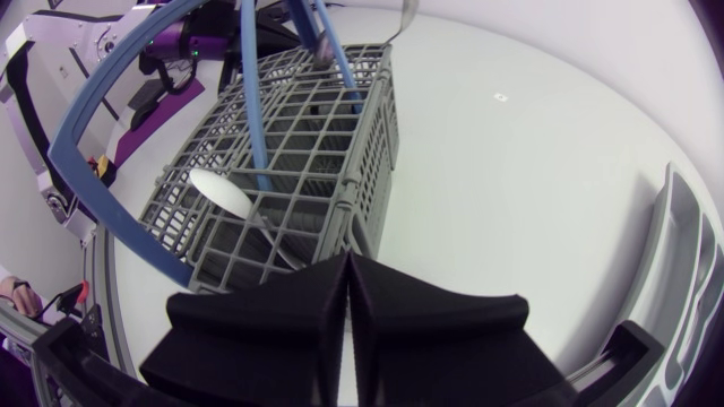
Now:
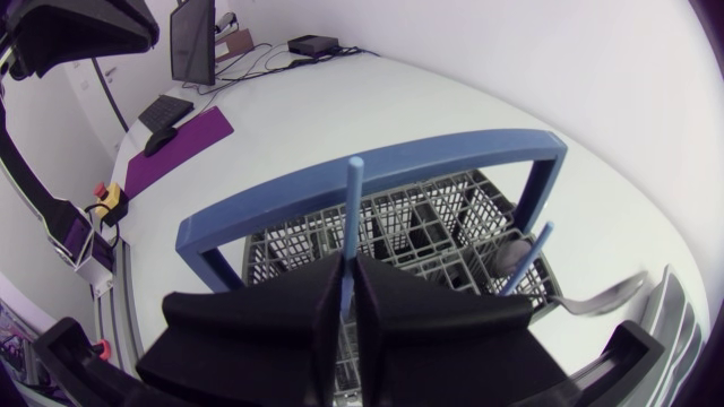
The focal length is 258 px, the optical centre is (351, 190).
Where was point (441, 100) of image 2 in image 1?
[398, 30]
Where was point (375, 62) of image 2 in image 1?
[340, 12]
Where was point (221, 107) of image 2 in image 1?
[198, 77]
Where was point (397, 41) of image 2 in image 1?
out of view
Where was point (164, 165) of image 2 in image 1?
[146, 133]
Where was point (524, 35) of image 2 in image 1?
out of view
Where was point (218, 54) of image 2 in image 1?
hidden
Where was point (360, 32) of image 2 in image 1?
out of view
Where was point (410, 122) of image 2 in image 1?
hidden
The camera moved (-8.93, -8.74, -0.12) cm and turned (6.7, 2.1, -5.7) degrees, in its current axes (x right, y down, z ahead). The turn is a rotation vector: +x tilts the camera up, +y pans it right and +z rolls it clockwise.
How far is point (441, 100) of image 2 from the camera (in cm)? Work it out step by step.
In image 1: (398, 30)
Lens distortion: too large to triangulate
Depth by eye ≈ 55.9 cm
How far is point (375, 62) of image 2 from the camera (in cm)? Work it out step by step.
In image 1: (340, 12)
Lens distortion: too large to triangulate
Depth by eye ≈ 78.0 cm
